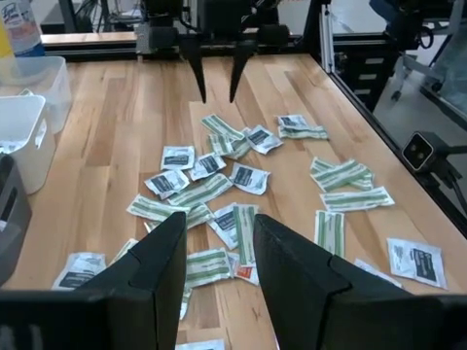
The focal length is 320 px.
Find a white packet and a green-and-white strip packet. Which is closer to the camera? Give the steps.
White packet: pixel (415, 262), depth ≈ 35.4 cm
Green-and-white strip packet: pixel (329, 220), depth ≈ 40.0 cm
Depths: 35.4 < 40.0
Closer: white packet
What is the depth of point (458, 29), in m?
2.209
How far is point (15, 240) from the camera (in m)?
0.356
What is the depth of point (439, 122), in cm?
216.4
